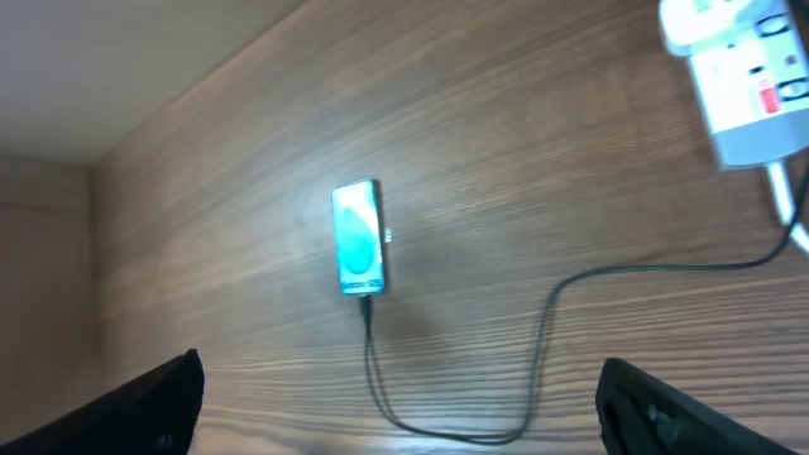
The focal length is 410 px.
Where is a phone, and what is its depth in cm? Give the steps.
Location: (355, 197)
Opposite edges: (354, 183), (363, 294)
Size in the image = √((363 - 354)² + (294 - 183)²) = 111 px
Actual size ≈ 14.6 cm
Distance from the camera = focal length × actual size / size in the image = 410 × 14.6 / 111 = 53.9 cm
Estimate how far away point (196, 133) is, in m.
0.752
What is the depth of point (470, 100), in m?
0.470
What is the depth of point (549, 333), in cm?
41.3
